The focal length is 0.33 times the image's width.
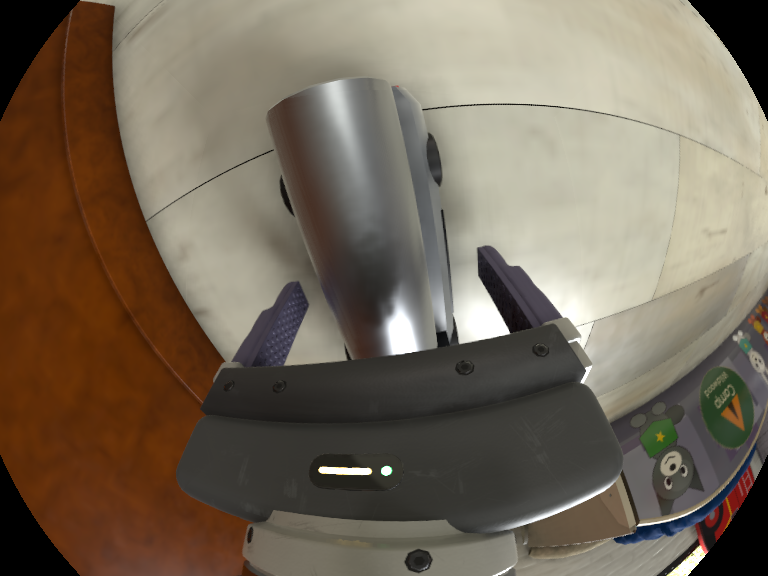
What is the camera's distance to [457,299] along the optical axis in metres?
0.185

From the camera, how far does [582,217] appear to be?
5.66 inches

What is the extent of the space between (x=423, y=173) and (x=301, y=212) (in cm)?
5.9

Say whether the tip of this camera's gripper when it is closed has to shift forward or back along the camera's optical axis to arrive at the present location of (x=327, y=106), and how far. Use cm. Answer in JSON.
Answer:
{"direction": "back", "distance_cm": 9.5}

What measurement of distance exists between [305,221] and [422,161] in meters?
0.060

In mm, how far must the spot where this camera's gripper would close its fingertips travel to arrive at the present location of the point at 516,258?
96

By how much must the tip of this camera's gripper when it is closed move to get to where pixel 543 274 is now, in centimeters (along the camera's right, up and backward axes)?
(12.3, 0.4, -1.8)

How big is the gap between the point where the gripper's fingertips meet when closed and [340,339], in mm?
85

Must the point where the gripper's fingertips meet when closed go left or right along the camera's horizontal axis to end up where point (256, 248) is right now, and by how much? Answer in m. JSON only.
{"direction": "left", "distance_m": 0.095}

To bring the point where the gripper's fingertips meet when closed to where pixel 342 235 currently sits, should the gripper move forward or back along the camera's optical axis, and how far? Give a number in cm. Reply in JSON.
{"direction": "back", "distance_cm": 7.3}

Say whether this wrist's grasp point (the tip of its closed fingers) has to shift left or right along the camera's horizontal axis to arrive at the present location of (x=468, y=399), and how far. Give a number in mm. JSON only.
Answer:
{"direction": "right", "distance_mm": 16}

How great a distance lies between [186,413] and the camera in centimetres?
16.5

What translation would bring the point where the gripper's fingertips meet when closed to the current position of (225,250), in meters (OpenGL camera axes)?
(-0.124, 0.022, -0.013)

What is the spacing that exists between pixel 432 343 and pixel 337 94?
111 millimetres

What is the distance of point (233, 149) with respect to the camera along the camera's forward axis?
127 millimetres

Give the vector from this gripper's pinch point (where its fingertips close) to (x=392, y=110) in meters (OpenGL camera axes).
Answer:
(0.001, 0.053, 0.083)

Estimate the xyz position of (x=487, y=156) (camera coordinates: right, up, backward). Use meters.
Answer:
(0.063, 0.080, -0.130)

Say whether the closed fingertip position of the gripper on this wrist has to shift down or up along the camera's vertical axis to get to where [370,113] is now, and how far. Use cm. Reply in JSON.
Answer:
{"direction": "up", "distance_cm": 4.6}

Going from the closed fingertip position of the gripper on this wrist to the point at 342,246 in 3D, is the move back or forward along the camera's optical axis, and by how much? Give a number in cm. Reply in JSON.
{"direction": "back", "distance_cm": 7.1}

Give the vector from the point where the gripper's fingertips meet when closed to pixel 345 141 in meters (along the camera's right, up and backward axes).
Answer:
(-0.013, 0.036, 0.088)
